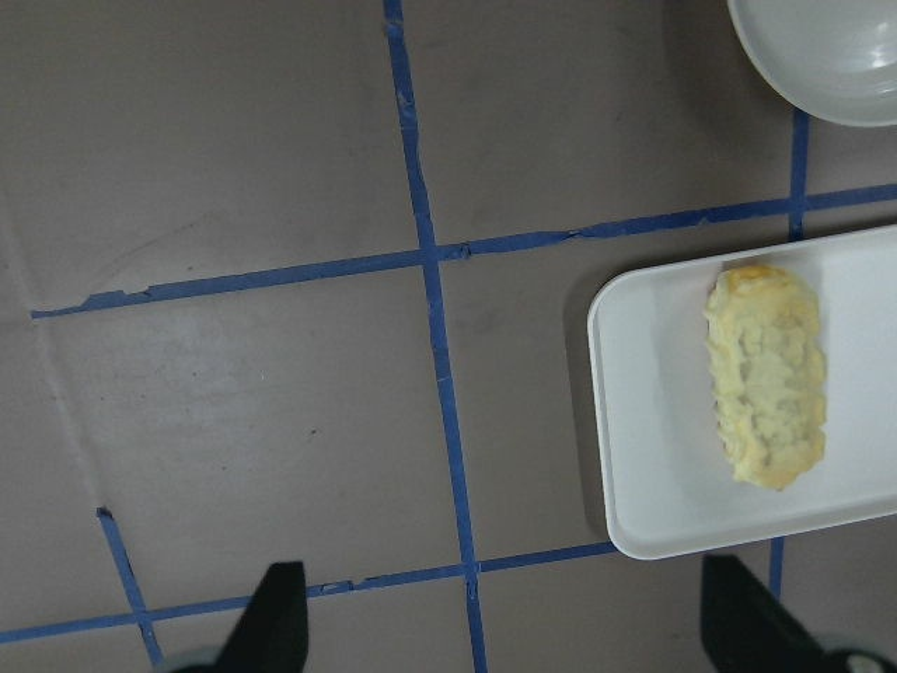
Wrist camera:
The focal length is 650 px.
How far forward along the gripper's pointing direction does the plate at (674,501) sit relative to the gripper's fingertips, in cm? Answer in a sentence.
Only counting the approach direction, the plate at (674,501) is forward of the fingertip plane by 31.1 cm.
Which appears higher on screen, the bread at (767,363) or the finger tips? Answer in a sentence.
The bread at (767,363) is higher in the picture.
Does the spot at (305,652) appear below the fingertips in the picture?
Yes.
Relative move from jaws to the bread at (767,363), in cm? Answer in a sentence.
The three-part move needed to put the fingertips on the bread at (767,363) is 18.3 cm to the right, 1.9 cm up and 24.4 cm forward.
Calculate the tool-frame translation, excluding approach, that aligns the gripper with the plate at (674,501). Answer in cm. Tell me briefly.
Move 15.1 cm to the right and 9.3 cm down.
